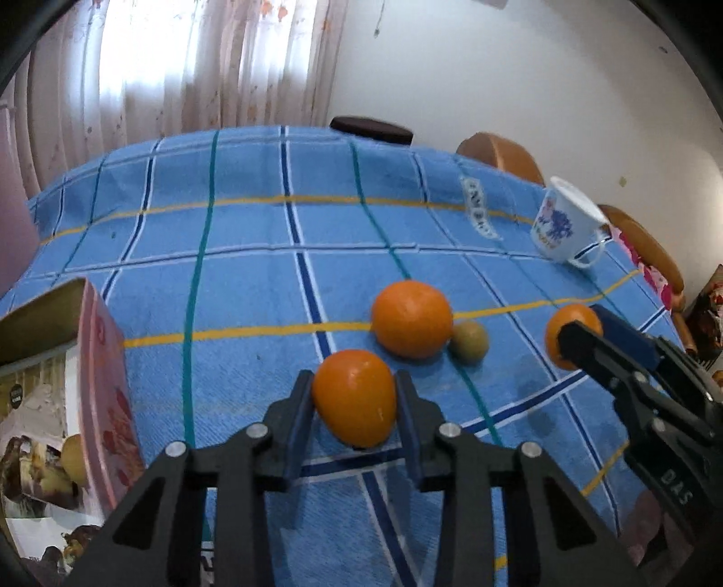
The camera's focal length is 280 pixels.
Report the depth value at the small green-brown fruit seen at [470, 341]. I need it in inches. It's about 6.2 in away.
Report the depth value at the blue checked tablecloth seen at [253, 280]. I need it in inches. It's about 7.0 in away.
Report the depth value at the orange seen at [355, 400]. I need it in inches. It's about 3.8 in away.
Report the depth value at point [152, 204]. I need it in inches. It's about 8.4 in away.
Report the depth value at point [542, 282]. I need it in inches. It's about 9.9 in away.
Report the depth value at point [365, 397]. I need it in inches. It's about 3.9 in away.
